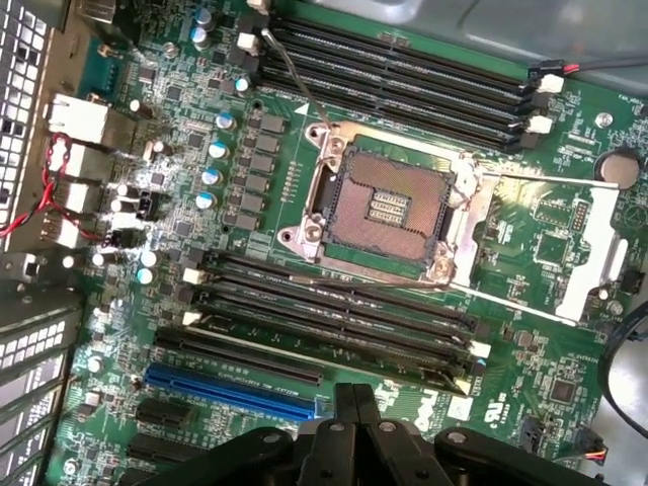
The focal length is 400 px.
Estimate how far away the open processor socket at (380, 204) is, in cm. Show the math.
Real size ≈ 8.4 cm
Edges: (311, 186), (470, 229)
Apparent size = sqrt((470 - 311)^2 + (229 - 186)^2) = 165 px
Depth = focal length * real size / apparent size = 400 * 8.4 / 165 = 20.4 cm
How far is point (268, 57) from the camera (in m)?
0.199
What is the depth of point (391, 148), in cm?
20.9
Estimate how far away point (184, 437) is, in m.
0.217
